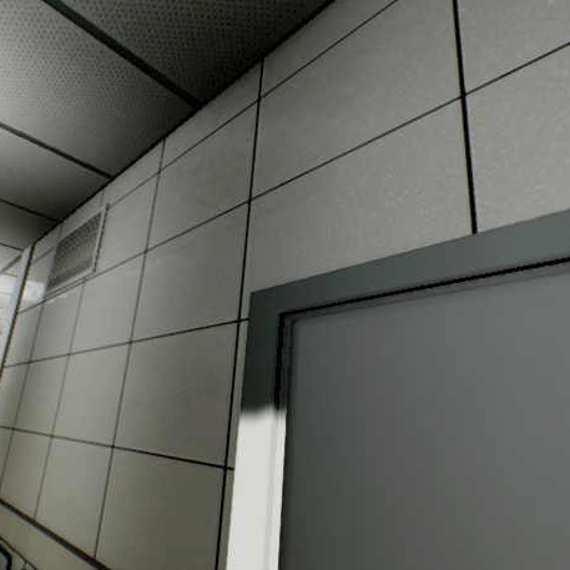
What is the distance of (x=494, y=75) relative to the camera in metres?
1.01

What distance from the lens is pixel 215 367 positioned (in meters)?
1.44

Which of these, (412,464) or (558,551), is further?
(412,464)

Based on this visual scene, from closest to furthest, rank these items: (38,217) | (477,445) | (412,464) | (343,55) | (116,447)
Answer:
(477,445) < (412,464) < (343,55) < (116,447) < (38,217)

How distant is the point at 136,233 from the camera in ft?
7.46

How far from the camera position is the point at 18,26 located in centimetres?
173

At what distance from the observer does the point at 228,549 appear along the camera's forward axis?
112 cm

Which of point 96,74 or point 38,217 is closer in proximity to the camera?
point 96,74

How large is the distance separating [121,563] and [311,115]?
6.05 ft

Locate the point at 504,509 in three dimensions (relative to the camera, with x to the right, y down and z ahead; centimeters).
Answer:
(40, 41, 71)

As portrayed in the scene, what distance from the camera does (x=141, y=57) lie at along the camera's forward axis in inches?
72.5

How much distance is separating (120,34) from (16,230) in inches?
102

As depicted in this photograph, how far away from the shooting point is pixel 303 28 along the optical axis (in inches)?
65.7

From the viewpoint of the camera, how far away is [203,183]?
189cm

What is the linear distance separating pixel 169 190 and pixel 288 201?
969 millimetres

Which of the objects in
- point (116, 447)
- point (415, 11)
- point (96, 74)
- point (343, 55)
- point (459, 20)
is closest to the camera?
point (459, 20)

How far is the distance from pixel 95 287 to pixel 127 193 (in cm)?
62

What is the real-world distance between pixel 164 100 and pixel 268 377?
1.59 meters

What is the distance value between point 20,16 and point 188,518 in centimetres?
206

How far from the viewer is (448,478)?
79cm

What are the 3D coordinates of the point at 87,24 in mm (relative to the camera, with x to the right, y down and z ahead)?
(-816, -1074, 1720)

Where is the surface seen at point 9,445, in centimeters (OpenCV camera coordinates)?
(-199, 117, 283)

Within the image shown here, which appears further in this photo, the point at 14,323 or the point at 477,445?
the point at 14,323
